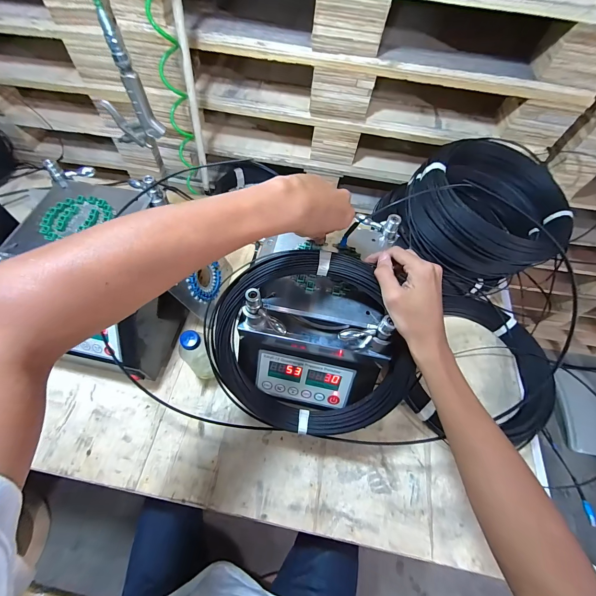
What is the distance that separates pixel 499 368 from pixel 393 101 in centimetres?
72.9

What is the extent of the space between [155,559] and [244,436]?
0.891ft

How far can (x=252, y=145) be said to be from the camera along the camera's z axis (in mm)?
889

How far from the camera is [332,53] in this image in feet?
2.170

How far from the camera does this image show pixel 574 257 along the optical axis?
1170mm

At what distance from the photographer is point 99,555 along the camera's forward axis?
1.046m

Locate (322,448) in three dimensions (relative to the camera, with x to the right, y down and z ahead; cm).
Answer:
(4.4, 28.9, 55.9)

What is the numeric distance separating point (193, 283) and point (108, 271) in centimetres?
41.7

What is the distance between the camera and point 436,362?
13.52 inches

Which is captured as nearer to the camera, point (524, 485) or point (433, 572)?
point (524, 485)

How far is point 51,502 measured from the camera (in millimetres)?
1109

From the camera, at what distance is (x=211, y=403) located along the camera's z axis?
1.914 feet

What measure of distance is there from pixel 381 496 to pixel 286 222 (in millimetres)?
519

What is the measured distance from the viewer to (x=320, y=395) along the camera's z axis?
482mm

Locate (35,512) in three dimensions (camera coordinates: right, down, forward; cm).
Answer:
(-104.7, 85.6, 108.2)

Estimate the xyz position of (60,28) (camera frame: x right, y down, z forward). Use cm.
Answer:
(-57.7, -65.0, 69.6)

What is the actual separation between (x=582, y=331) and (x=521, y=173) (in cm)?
124.1

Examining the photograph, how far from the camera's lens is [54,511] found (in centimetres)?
109.9

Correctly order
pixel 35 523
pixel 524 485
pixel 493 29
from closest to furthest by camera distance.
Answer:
pixel 524 485, pixel 493 29, pixel 35 523

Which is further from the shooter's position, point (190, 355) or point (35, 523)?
point (35, 523)

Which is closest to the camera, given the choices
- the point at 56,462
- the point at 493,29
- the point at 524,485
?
the point at 524,485

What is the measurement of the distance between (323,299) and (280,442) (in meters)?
0.322
